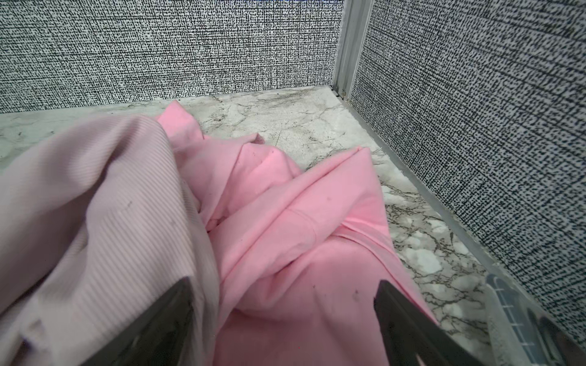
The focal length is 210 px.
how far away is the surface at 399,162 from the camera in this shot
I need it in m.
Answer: Its depth is about 0.346 meters.
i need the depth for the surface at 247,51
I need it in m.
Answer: About 0.399 meters from the camera.
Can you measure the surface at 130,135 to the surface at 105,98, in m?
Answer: About 0.380 meters.
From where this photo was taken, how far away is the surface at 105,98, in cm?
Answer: It's roughly 38.5 centimeters from the lens.
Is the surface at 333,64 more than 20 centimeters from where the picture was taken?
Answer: yes
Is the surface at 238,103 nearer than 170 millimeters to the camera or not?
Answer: no
